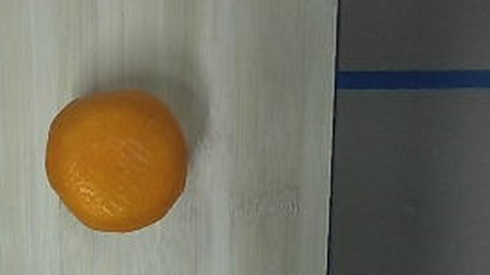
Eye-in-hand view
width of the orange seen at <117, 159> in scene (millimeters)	69
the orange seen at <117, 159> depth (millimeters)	386
